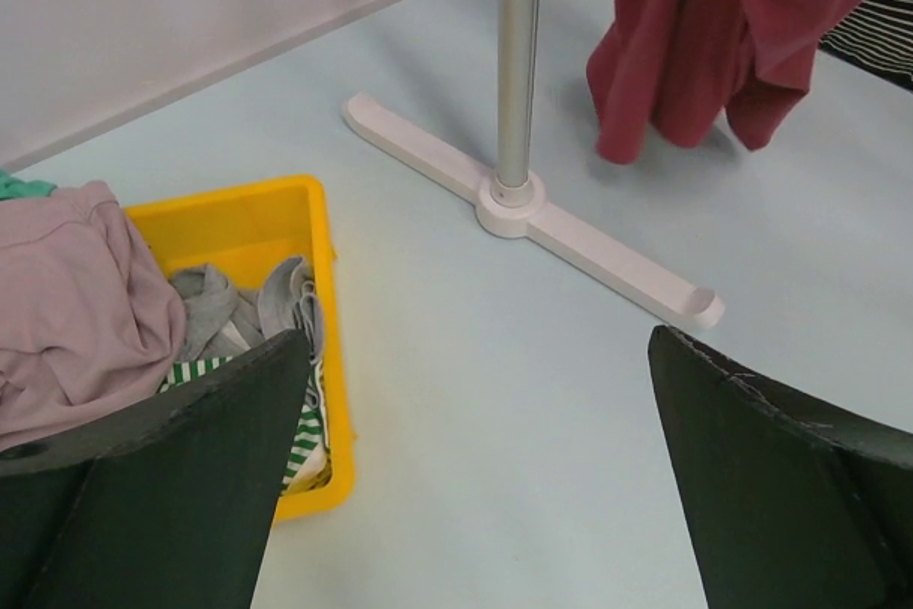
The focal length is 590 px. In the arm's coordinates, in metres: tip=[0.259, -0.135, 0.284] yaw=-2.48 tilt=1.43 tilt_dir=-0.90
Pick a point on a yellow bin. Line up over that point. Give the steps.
Yellow bin: at (323, 357)
Spot straight below the gripper: (497, 514)
Error right in the picture ~ -0.109 m
Error up in the picture ~ 0.085 m
Picture right, in the arm's axes = (cos(yaw), sin(yaw)) = (cos(-2.48), sin(-2.48)) = (-0.789, -0.614)
Picture up, in the arm's axes = (-sin(yaw), cos(yaw)) = (0.614, -0.789)
Move = error right * picture right + error up * picture up = -0.109 * (-0.789, -0.614) + 0.085 * (0.614, -0.789) = (0.138, 0.000) m
New position = tip + move = (0.259, -0.135) + (0.138, 0.000) = (0.397, -0.135) m
Distance to move = sqrt(0.138**2 + 0.000**2) = 0.138 m
Lined up before the move (within 0.02 m)? 0.138 >= 0.02, so no
